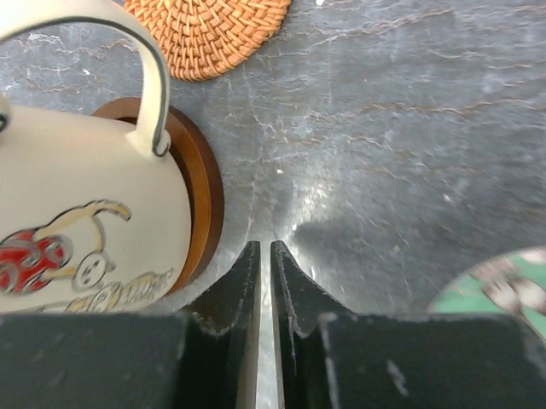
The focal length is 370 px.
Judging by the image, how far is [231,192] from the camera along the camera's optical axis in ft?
0.592

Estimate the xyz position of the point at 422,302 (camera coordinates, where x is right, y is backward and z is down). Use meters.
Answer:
(0.059, -0.144, 0.038)

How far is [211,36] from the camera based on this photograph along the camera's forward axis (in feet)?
0.561

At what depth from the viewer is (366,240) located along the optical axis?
0.500 feet

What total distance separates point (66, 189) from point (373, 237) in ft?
0.378

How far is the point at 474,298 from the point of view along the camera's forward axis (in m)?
0.130

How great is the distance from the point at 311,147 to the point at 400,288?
0.069 m

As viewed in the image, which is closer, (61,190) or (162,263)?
(61,190)

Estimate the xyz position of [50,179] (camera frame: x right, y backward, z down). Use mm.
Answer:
(-72, -118, -8)

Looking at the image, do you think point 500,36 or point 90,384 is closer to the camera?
point 90,384

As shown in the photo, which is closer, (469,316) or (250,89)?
(469,316)

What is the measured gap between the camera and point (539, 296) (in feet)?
0.402

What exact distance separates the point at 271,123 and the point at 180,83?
5.8 cm

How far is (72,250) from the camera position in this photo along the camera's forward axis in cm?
12.3

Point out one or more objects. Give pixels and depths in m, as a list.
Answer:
- rattan coaster (203, 25): 0.172 m
- green-inside cup (38, 221): 0.112 m

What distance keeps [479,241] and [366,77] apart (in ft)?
0.248

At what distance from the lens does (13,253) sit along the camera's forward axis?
10.6 cm

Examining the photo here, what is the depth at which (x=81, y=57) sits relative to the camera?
221 millimetres
